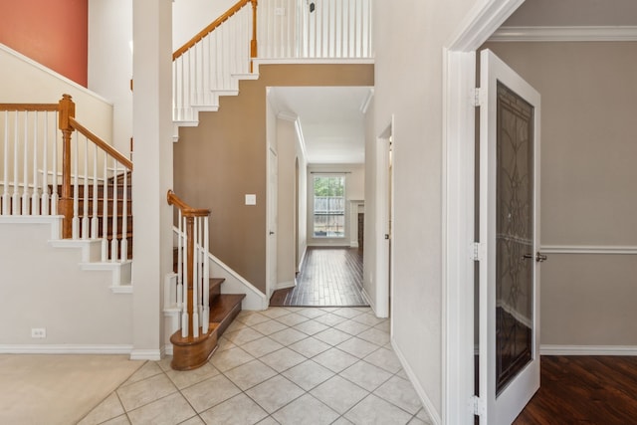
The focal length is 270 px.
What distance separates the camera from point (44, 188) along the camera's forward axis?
2.22 metres

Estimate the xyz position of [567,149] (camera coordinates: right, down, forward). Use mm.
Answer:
(2081, -523, 2246)

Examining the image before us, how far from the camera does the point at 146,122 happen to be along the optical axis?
7.11ft

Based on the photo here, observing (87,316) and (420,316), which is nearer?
(420,316)

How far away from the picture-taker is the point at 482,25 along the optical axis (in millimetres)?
1136

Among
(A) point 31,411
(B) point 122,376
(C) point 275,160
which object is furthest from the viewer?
(C) point 275,160

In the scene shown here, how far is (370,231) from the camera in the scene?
11.3 feet

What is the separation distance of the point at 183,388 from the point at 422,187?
2.08 meters

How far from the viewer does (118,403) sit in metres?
1.67

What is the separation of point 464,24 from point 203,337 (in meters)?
2.56

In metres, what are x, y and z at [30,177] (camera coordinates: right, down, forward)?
(-3.25, -0.39, 3.04)

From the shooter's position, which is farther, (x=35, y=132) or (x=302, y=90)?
(x=302, y=90)

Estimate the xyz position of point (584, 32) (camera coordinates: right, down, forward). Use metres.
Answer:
(2.18, -1.47, 2.20)

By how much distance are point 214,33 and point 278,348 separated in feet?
12.6

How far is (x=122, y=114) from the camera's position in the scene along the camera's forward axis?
4324 mm

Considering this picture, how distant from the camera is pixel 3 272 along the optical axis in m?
2.21

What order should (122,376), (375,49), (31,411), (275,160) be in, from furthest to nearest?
(275,160) > (375,49) > (122,376) > (31,411)

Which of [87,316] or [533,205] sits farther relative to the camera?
[87,316]

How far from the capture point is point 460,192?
133 cm

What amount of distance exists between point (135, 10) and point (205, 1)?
3.27m

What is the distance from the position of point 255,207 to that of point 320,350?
6.04ft

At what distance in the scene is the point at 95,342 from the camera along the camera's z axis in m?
2.24

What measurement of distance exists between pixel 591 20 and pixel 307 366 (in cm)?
352
